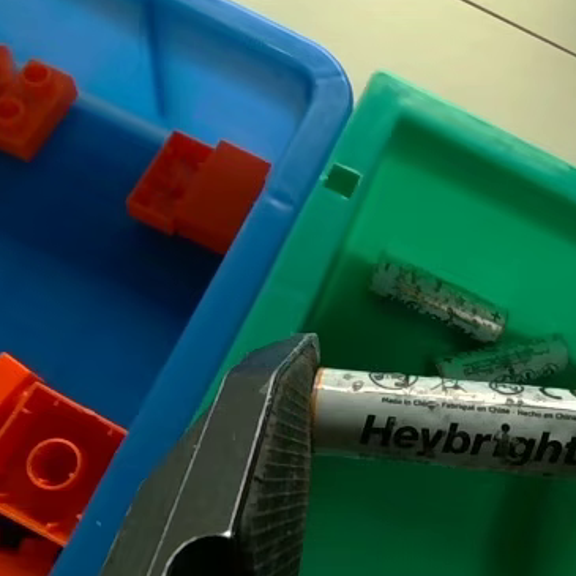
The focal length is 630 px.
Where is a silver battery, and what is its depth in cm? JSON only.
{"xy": [467, 423], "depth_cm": 9.3}
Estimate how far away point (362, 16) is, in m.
0.247
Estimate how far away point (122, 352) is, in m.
0.187
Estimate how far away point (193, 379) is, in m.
0.126
